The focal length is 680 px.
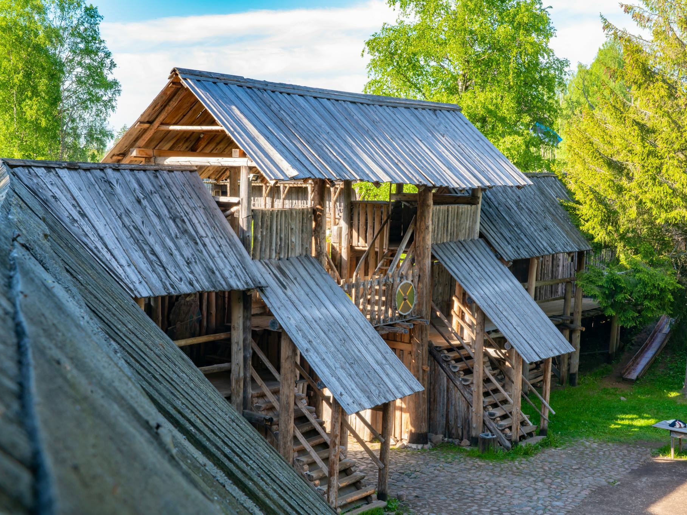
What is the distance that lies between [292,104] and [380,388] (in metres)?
5.76

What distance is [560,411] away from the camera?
18394 millimetres

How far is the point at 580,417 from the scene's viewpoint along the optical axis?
17.9m

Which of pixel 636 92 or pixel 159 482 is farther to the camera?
pixel 636 92

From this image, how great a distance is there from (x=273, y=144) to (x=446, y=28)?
20619 mm

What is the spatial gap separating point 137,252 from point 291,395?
11.5 feet

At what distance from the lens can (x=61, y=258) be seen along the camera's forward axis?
326 centimetres

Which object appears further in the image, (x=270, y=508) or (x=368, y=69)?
(x=368, y=69)

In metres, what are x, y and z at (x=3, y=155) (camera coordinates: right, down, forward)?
(-13.78, -4.16, 27.82)

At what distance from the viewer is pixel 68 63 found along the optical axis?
3020 centimetres

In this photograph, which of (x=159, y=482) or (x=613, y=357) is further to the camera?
(x=613, y=357)

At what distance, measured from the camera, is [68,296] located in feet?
5.60

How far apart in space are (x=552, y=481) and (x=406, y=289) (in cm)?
475

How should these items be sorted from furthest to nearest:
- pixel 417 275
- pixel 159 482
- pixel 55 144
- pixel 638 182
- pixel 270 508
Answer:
pixel 55 144 → pixel 638 182 → pixel 417 275 → pixel 270 508 → pixel 159 482

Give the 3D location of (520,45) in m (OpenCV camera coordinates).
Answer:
(7.60, -9.14, 29.28)

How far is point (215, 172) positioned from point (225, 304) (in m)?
4.24

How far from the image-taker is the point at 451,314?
56.4 feet

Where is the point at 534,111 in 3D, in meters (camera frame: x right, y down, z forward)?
(8.77, -6.69, 31.18)

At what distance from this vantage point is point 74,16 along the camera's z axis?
30092 mm

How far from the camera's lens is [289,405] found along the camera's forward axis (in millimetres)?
11033

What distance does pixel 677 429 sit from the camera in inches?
581

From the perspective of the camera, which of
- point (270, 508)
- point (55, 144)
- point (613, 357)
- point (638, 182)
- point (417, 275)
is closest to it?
point (270, 508)

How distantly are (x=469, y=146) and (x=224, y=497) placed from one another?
15.5 metres
